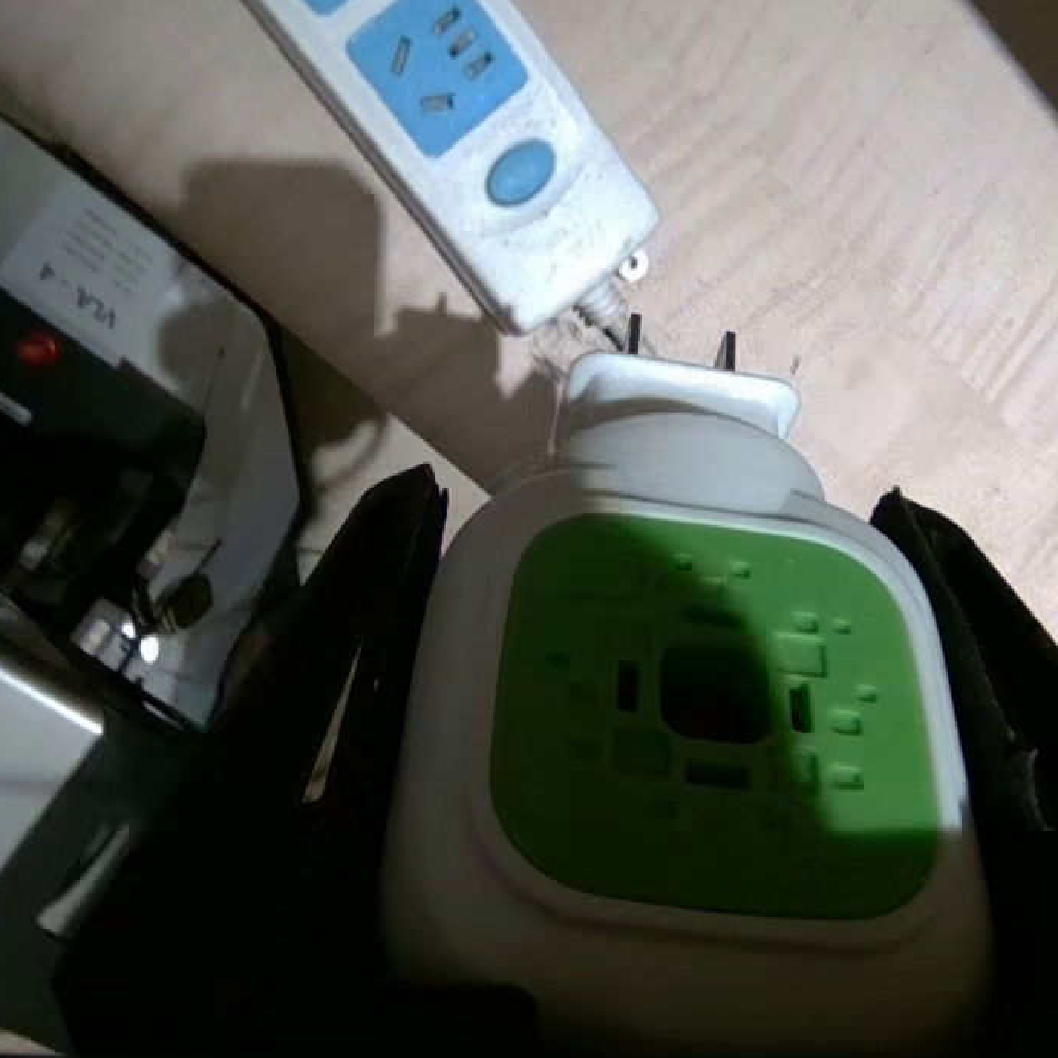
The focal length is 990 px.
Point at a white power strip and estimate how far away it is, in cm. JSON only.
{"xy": [443, 88], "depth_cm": 24.3}
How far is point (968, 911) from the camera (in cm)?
7.9
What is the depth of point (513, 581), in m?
0.088
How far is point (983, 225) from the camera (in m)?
0.303
